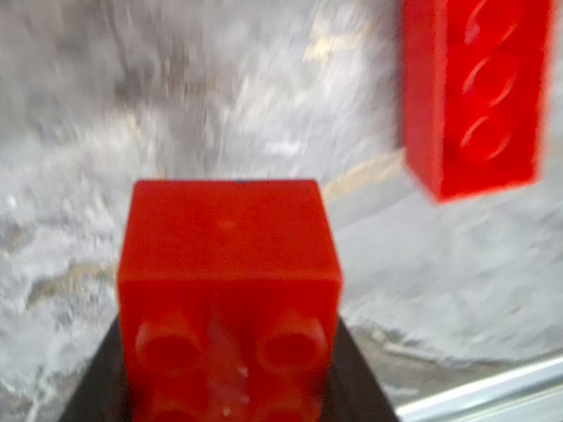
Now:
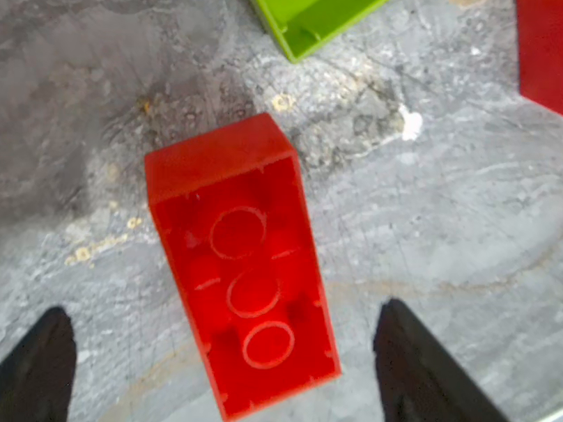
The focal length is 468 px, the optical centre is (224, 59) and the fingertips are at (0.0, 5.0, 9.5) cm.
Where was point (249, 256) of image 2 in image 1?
[496, 45]
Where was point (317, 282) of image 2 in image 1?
[539, 89]
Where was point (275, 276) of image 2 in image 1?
[509, 72]
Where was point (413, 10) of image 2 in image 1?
out of view
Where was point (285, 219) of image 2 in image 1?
[532, 18]
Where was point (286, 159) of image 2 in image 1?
out of view
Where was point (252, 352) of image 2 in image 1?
[474, 140]
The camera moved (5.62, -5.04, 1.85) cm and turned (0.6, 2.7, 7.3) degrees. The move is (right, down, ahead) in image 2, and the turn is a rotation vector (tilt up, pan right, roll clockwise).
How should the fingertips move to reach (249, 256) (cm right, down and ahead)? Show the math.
Same point in image 1: (496, 45)
Lens distortion: small
With the camera's turn undone = (496, 45) rotated by (-0.6, -2.7, -7.3) degrees = (464, 18)
Parallax in y = 18 − 256 = -238 px
Pixels from centre = 18 − 59 = -41 px
Depth = (focal length × move down − pixels from centre × move ahead) / parallax = (468 × (-5.04) − (-41) × 1.85) / (-238) = (-2358.72 − (-75.85)) / (-238) = -2282.87 / (-238) = 9.6 cm
Right of the camera ≈ 0.5 cm
Down from the camera ≈ 3.8 cm
Offset = (right, down, depth) − fingertips = (0.5, 3.8, 9.6) − (0.0, 5.0, 9.5) = (0.5, -1.2, 0.1) cm
Is that point where the fingertips would close? maybe
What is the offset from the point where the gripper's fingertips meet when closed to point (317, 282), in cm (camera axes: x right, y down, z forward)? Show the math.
Same point in image 1: (539, 89)
Lens distortion: small
With the camera's turn undone = (539, 89) rotated by (-0.6, -2.7, -7.3) degrees = (510, 55)
Parallax in y = 55 − 282 = -227 px
Pixels from centre = 55 − 59 = -4 px
Depth = (focal length × move down − pixels from centre × move ahead) / parallax = (468 × (-5.04) − (-4) × 1.85) / (-227) = (-2358.72 − (-7.4)) / (-227) = -2351.32 / (-227) = 10.4 cm
Right of the camera ≈ 2.1 cm
Down from the camera ≈ 4.6 cm
Offset = (right, down, depth) − fingertips = (2.1, 4.6, 10.4) − (0.0, 5.0, 9.5) = (2.1, -0.4, 0.9) cm
Is that point where the fingertips would close? maybe
